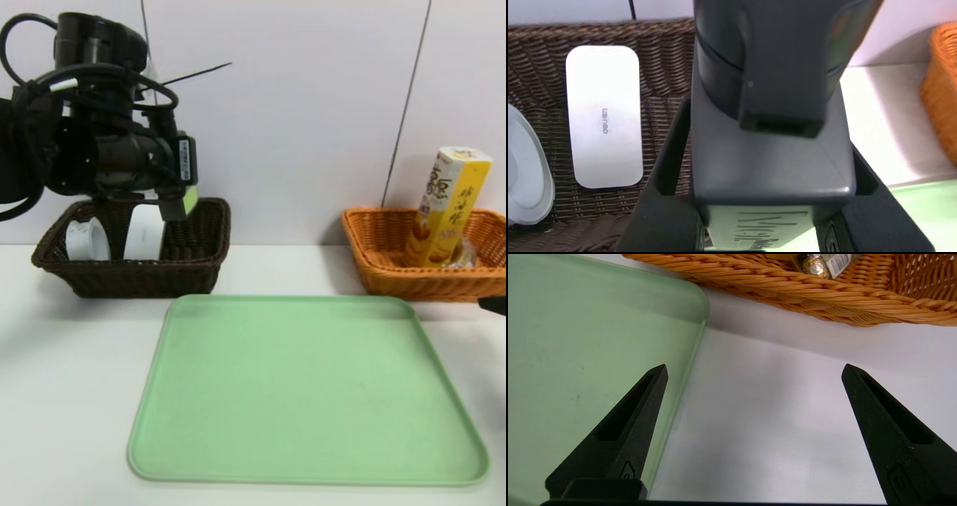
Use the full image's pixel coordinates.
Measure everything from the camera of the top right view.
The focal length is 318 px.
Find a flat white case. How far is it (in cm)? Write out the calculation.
Pixel: (605, 117)
Endpoints: (601, 45), (606, 187)
Apparent size = sqrt((606 - 601)^2 + (187 - 45)^2) = 142 px
Real size: about 13.1 cm
Depth = focal length * real size / apparent size = 318 * 13.1 / 142 = 29.3 cm
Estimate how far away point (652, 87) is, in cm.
35.9
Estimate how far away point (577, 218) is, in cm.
30.3
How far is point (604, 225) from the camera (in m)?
0.271
